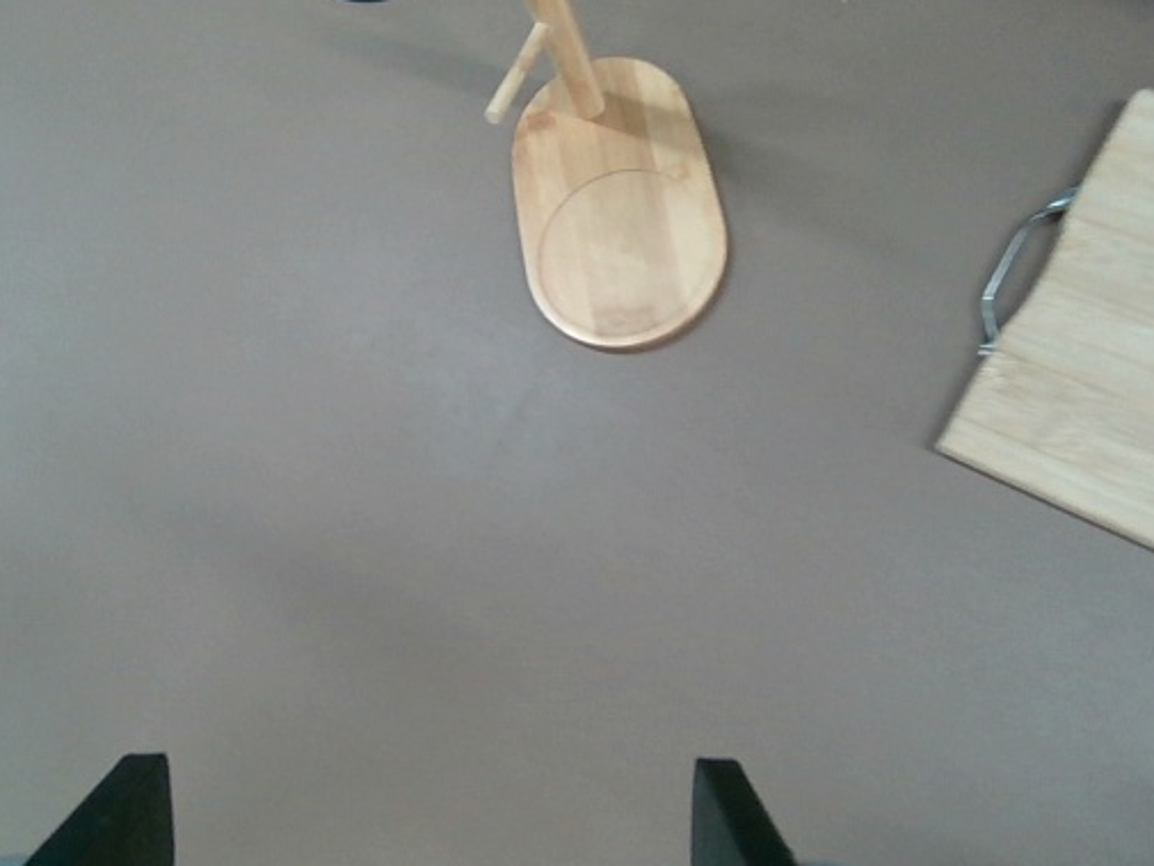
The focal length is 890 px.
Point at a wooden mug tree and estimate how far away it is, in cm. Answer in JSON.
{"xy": [618, 213], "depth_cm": 61.1}
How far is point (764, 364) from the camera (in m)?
0.573
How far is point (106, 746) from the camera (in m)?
0.692
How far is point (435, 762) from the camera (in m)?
0.603
